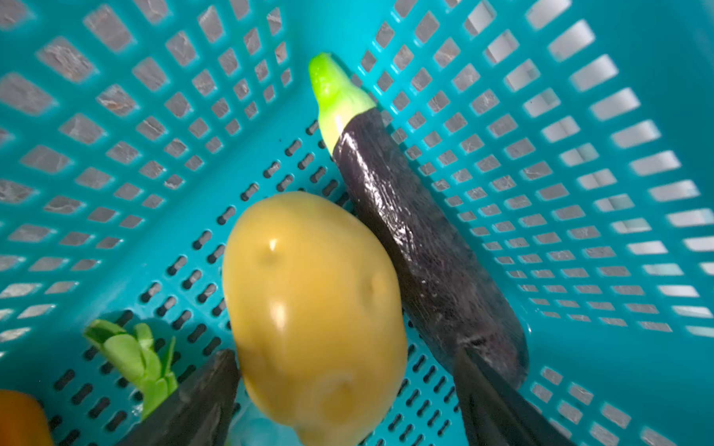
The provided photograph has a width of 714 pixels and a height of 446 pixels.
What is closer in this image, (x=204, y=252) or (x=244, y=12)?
(x=244, y=12)

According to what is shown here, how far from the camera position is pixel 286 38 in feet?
0.321

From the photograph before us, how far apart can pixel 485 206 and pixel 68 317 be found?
0.610ft

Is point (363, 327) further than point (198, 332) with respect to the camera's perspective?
No

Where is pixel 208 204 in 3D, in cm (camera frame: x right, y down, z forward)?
(-7.1, -0.8, 12.2)

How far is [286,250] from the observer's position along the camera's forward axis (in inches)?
3.41

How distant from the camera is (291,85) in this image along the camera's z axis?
0.121 m

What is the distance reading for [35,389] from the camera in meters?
0.104

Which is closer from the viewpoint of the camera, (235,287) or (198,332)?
(235,287)

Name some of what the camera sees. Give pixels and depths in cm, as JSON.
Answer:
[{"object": "dark eggplant", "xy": [423, 244], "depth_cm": 11.6}]

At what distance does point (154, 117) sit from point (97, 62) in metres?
0.022

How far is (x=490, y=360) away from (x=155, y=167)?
15.4 centimetres

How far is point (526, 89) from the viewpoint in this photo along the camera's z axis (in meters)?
0.086

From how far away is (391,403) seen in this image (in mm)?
103

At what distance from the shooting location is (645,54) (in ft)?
0.220

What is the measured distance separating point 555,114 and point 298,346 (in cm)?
10.6

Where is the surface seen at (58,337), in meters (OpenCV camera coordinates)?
(-0.123, 0.044, 0.104)

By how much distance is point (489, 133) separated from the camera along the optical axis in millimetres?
103
